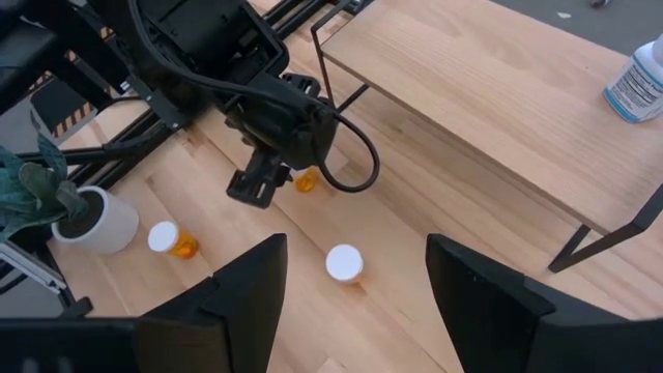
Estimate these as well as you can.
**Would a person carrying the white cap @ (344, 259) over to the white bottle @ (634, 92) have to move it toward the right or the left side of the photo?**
right

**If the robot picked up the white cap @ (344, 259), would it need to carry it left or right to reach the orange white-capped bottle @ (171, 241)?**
left

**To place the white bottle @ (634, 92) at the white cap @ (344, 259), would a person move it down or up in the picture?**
down

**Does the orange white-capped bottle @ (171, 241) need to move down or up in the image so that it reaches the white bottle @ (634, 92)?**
up

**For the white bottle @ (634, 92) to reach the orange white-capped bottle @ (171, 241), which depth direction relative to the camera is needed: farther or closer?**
farther

